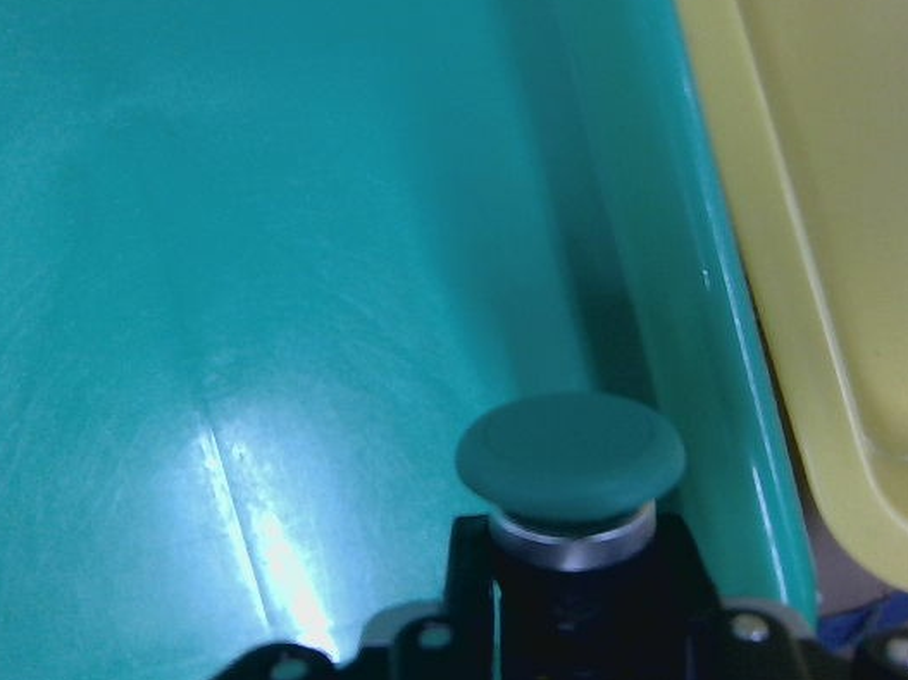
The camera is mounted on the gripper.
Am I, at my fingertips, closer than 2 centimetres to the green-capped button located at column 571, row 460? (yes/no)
No
